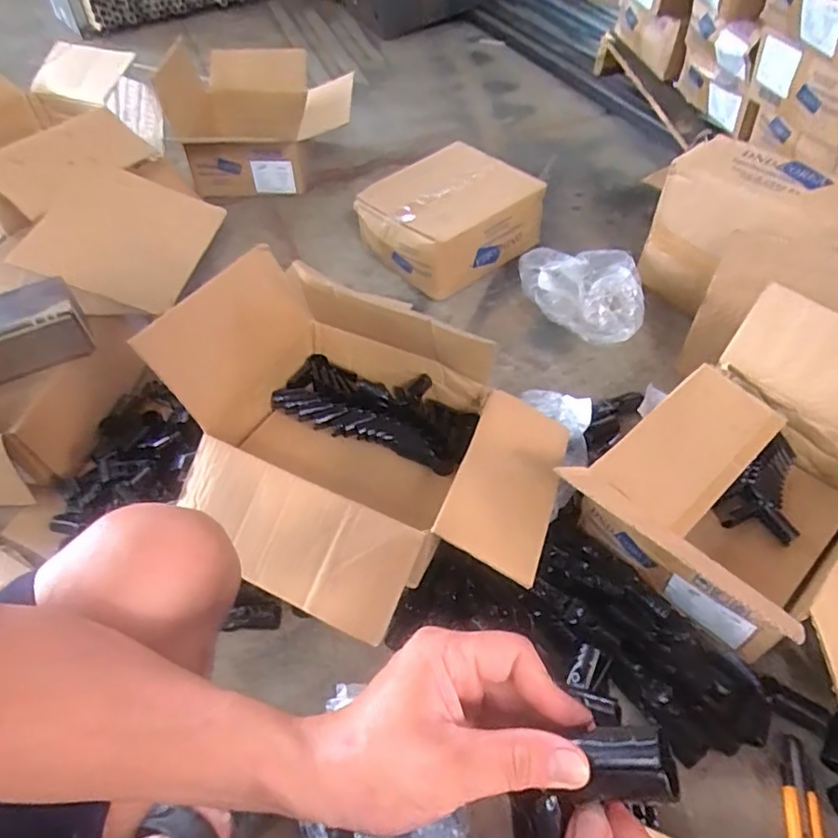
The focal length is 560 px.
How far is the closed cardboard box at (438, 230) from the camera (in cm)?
119.5
